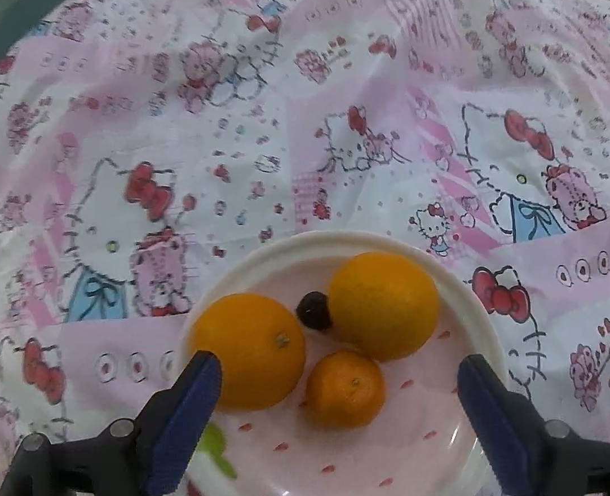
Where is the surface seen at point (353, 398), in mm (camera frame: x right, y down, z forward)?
(24, 78, 169)

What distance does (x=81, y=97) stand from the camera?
251 mm

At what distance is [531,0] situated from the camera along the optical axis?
13.43 inches

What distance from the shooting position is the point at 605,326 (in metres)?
0.176

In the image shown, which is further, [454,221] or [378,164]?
[378,164]

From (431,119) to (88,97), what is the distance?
12.15 inches

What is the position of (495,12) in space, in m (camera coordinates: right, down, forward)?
(0.196, -0.261, 0.270)

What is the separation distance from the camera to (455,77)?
0.942ft

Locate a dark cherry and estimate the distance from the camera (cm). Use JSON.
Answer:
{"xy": [314, 311], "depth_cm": 20.4}

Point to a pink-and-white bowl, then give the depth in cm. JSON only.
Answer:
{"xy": [392, 458], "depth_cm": 17.6}

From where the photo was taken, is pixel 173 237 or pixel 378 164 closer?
pixel 173 237

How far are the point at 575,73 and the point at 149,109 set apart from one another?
0.448 meters

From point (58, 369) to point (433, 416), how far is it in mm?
250

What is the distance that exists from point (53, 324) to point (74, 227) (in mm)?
77

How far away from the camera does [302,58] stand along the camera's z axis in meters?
0.293

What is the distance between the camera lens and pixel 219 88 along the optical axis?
0.289m

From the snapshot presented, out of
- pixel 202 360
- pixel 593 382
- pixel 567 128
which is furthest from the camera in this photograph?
pixel 567 128

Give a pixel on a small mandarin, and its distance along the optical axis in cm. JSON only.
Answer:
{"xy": [346, 389], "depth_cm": 17.0}

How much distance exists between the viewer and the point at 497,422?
0.073 m

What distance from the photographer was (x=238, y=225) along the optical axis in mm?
233
